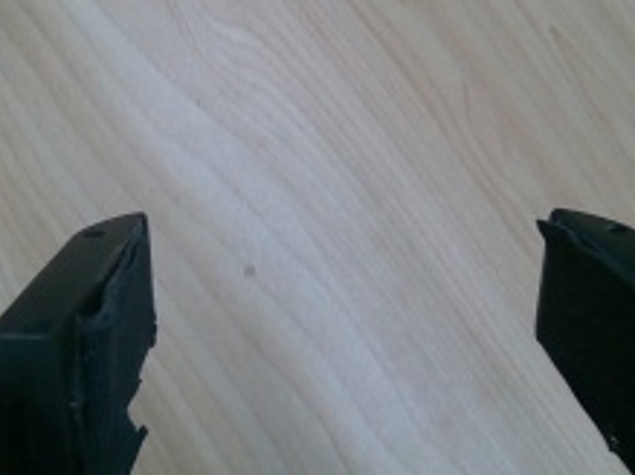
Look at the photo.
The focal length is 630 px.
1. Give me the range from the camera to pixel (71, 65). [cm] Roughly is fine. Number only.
21
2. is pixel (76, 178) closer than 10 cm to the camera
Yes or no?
no
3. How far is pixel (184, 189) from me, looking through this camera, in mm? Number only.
208
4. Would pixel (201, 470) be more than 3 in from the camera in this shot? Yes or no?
yes
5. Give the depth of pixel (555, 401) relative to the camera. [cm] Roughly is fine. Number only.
23
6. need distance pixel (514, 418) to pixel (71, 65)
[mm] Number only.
194
